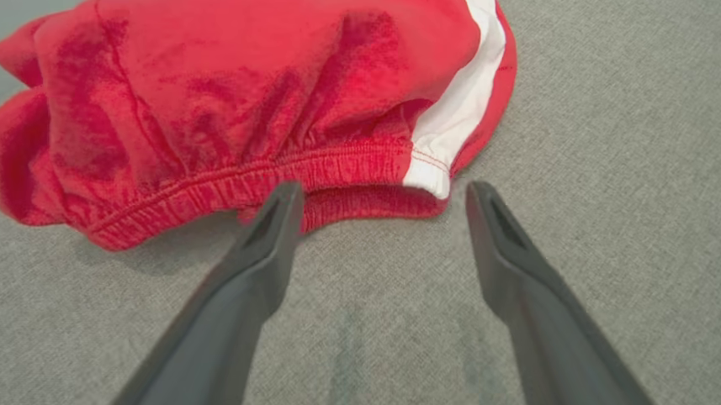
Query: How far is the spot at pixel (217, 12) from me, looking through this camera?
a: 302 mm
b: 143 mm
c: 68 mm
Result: b: 143 mm
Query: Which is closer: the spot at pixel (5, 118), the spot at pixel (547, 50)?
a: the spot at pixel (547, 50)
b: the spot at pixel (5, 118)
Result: b: the spot at pixel (5, 118)
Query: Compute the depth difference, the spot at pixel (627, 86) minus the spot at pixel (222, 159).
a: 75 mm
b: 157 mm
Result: a: 75 mm
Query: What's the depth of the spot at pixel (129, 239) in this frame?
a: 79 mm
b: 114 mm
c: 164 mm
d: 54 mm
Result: c: 164 mm
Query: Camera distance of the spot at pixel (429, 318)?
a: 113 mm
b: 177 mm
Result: b: 177 mm
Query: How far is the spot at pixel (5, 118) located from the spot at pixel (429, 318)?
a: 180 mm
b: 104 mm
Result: a: 180 mm
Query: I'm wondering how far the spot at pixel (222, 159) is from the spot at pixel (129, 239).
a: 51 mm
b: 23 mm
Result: a: 51 mm
